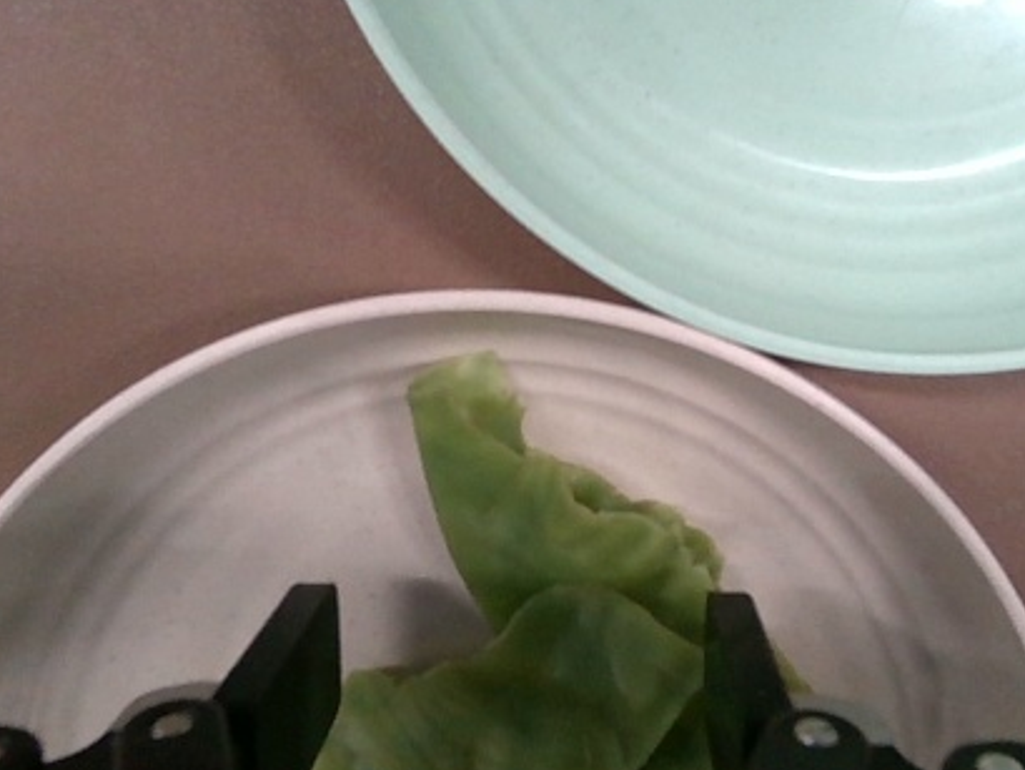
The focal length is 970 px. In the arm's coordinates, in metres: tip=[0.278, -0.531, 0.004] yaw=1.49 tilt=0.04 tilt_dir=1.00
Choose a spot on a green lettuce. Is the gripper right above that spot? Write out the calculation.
Green lettuce: at (537, 688)
Where the gripper would land: (520, 664)
Offset right in the picture: about 0.003 m
Offset up in the picture: about 0.001 m
Picture right, in the arm's axes = (cos(yaw), sin(yaw)) = (cos(1.49), sin(1.49)) = (0.081, 0.997)
Picture up, in the arm's axes = (-sin(yaw), cos(yaw)) = (-0.997, 0.081)
Move = offset right * picture right + offset up * picture up = 0.003 * (0.081, 0.997) + 0.001 * (-0.997, 0.081) = (-0.001, 0.003) m
Target = tip + move = (0.278, -0.531) + (-0.001, 0.003) = (0.277, -0.528) m
Distance to move = sqrt((-0.001)^2 + 0.003^2) = 0.003 m
Lined up (within 0.02 m)? 0.003 < 0.02, so yes
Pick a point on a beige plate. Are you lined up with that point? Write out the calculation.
Beige plate: at (151, 502)
Where the gripper would land: (520, 664)
Offset right in the picture: about -0.061 m
Offset up in the picture: about 0.030 m
Picture right, in the arm's axes = (cos(yaw), sin(yaw)) = (cos(1.49), sin(1.49)) = (0.081, 0.997)
Picture up, in the arm's axes = (-sin(yaw), cos(yaw)) = (-0.997, 0.081)
Move = offset right * picture right + offset up * picture up = -0.061 * (0.081, 0.997) + 0.030 * (-0.997, 0.081) = (-0.035, -0.058) m
Target = tip + move = (0.278, -0.531) + (-0.035, -0.058) = (0.243, -0.589) m
Distance to move = sqrt((-0.035)^2 + (-0.058)^2) = 0.068 m
Lined up (within 0.02 m)? 0.068 >= 0.02, so no
